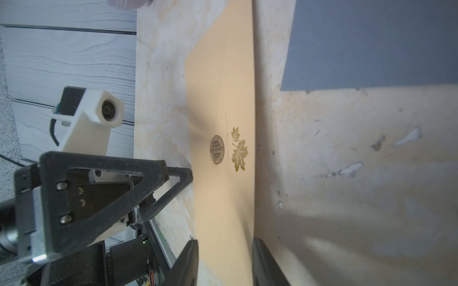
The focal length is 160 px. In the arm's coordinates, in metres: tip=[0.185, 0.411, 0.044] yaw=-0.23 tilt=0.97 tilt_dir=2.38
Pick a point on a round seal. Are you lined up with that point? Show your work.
Round seal: pixel (217, 144)
Where the gripper would land if lowered vertically: (250, 232)
Error right in the picture ≈ -0.038 m
Error up in the picture ≈ 0.055 m
Picture right, in the arm's axes = (cos(yaw), sin(yaw)) = (cos(-0.23), sin(-0.23)) = (0.974, -0.228)
Picture up, in the arm's axes = (-sin(yaw), cos(yaw)) = (0.228, 0.974)
Move = error right * picture right + error up * picture up = -0.038 * (0.974, -0.228) + 0.055 * (0.228, 0.974) = (-0.024, 0.062) m
Target = tip + move = (0.185, 0.411) + (-0.024, 0.062) = (0.161, 0.473) m
Distance to move = sqrt((-0.024)^2 + 0.062^2) = 0.066 m
Lined up (within 0.02 m)? 0.066 >= 0.02, so no
